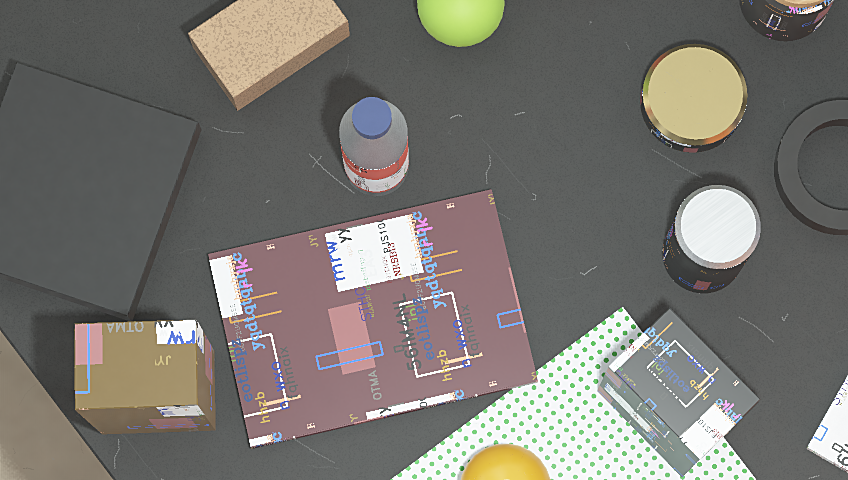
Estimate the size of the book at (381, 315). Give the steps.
True size ~ 23.5 cm
Opposite edges: (230, 351), (514, 285)
Size in pixels = sqrt((514 - 230)**2 + (351 - 285)**2) = 292 px
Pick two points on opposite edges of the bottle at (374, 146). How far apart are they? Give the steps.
True size ~ 5.1 cm
Opposite edges: (341, 148), (407, 145)
Size in pixels = sqrt((407 - 341)**2 + (148 - 145)**2) = 66 px
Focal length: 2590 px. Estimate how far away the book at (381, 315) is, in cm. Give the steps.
Distance = focal length * true size / size in pixels = 2590 * 23.5 / 292 = 208.4 cm
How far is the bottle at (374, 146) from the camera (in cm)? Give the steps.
Distance = focal length * true size / size in pixels = 2590 * 5.1 / 66 = 200.1 cm
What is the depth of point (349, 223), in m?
2.107
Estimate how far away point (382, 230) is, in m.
2.105
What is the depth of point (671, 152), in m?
2.128
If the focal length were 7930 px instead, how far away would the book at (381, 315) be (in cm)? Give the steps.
Distance = focal length * true size / size in pixels = 7930 * 23.5 / 292 = 638.2 cm
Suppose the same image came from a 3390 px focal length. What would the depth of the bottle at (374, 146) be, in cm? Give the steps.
Distance = focal length * true size / size in pixels = 3390 * 5.1 / 66 = 262.0 cm
